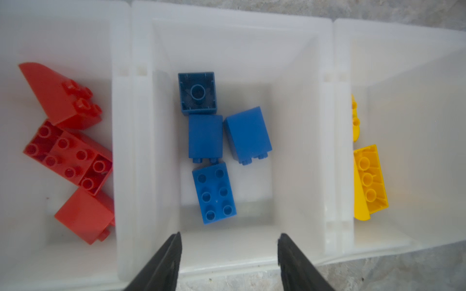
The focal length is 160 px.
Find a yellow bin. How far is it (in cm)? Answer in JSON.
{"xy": [403, 75], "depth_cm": 15.2}
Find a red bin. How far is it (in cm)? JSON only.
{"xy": [75, 38], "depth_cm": 10.0}
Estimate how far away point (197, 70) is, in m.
0.15
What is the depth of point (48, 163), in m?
0.13
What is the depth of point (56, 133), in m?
0.14
